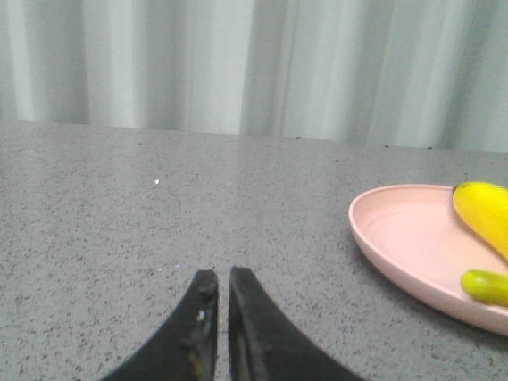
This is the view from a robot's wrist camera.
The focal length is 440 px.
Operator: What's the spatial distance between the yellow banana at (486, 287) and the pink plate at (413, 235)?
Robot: The actual distance between the yellow banana at (486, 287) and the pink plate at (413, 235) is close to 0.136 m.
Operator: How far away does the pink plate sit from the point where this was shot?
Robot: In this image, the depth of the pink plate is roughly 0.366 m.
